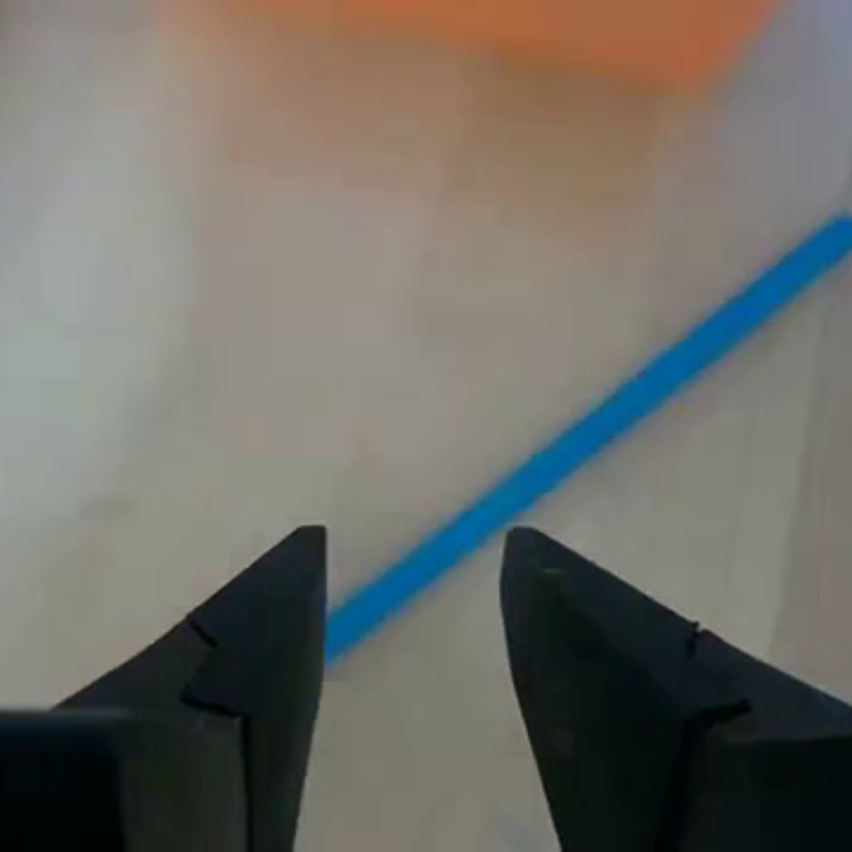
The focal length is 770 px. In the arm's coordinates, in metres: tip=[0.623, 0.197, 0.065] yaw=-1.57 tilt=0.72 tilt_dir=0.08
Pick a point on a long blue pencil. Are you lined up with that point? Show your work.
Long blue pencil: at (746, 311)
Spot straight below the gripper: (418, 617)
Gap right in the picture ~ 0.076 m
Gap up in the picture ~ 0.066 m
Picture right, in the arm's axes = (cos(yaw), sin(yaw)) = (cos(-1.57), sin(-1.57)) = (0.001, -1.000)
Picture up, in the arm's axes = (-sin(yaw), cos(yaw)) = (1.000, 0.001)
Move = gap right * picture right + gap up * picture up = 0.076 * (0.001, -1.000) + 0.066 * (1.000, 0.001) = (0.066, -0.076) m
New position = tip + move = (0.623, 0.197) + (0.066, -0.076) = (0.689, 0.121) m
Length of the move = sqrt(0.066**2 + (-0.076)**2) = 0.101 m
Lined up (within 0.02 m)? 0.101 >= 0.02, so no
